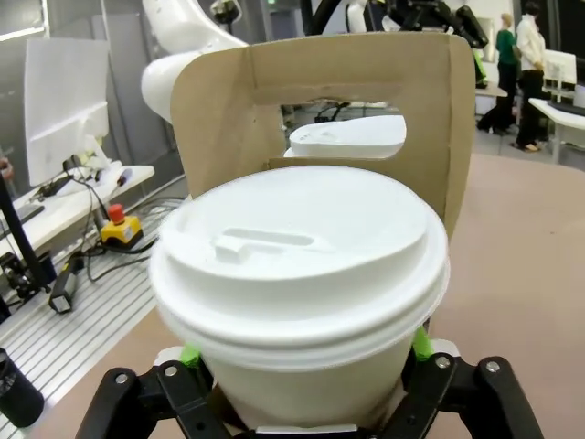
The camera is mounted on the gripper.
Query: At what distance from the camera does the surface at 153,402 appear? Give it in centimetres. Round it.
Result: About 9 cm from the camera.
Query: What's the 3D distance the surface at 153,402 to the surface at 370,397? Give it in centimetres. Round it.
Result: Roughly 7 cm in a straight line.
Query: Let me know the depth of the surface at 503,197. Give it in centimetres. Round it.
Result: It's about 46 cm away.
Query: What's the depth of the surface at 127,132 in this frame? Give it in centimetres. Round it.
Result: It's roughly 313 cm from the lens.
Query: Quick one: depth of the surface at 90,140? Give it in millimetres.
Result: Depth: 898 mm.
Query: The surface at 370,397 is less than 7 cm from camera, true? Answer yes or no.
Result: No.
